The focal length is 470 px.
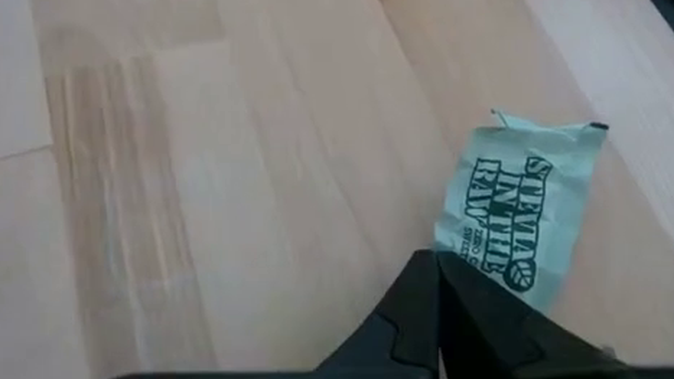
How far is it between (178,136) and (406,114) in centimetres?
5.0

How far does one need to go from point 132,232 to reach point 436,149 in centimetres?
6.5

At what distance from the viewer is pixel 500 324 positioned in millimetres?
67

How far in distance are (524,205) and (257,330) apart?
5.8cm

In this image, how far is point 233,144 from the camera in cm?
10.3

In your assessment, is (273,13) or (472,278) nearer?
(472,278)

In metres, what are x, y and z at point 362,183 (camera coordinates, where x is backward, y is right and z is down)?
(-0.101, 0.006, -0.001)

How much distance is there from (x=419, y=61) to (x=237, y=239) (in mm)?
59

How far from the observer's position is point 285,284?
0.094 meters

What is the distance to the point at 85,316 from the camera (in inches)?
3.61

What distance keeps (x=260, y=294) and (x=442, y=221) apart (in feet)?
0.129

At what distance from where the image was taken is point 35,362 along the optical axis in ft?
0.292

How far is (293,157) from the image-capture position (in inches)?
4.03

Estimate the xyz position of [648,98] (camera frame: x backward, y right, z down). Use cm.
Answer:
(-10.9, 7.9, -2.3)

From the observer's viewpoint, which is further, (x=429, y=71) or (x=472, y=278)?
(x=429, y=71)

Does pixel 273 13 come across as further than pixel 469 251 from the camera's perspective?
Yes

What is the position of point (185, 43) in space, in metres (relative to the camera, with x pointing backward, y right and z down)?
(-0.111, -0.034, -0.034)

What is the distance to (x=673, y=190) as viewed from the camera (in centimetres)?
10.2

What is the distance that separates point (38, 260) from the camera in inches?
3.73

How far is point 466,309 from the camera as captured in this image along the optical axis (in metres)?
0.074

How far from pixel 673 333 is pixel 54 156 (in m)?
0.134
